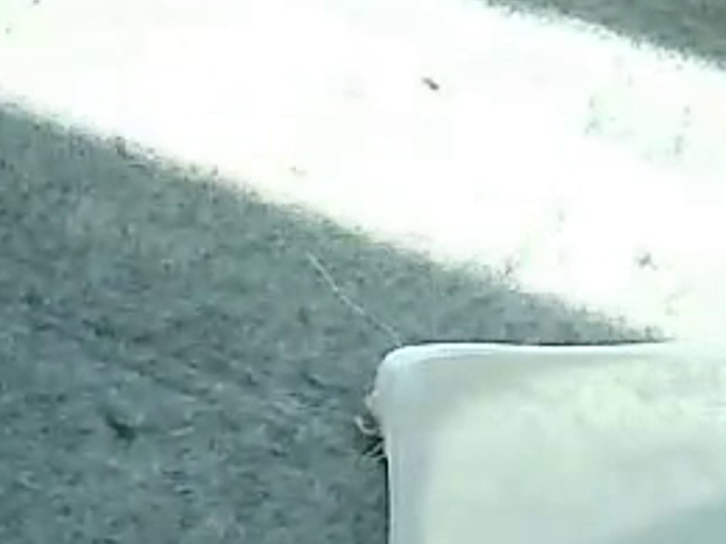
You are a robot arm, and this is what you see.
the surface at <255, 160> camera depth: 32.1cm
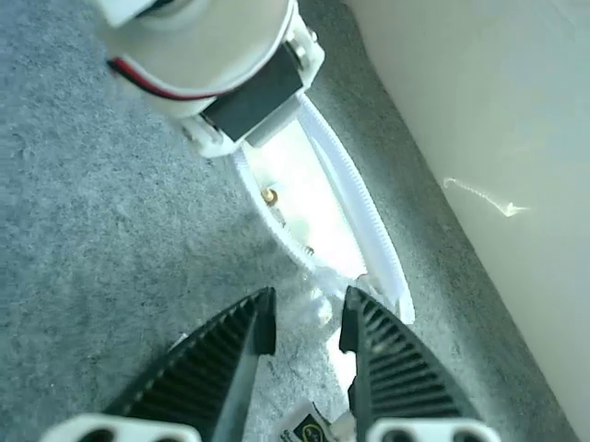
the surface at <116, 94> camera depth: 35.4cm
